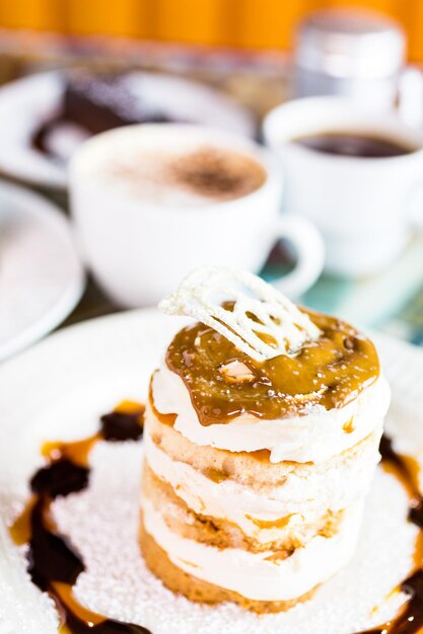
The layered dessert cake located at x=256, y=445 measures 8 cm across.
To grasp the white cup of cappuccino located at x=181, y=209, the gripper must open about 11 cm.
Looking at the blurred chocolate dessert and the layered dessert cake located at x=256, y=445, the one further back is the blurred chocolate dessert.
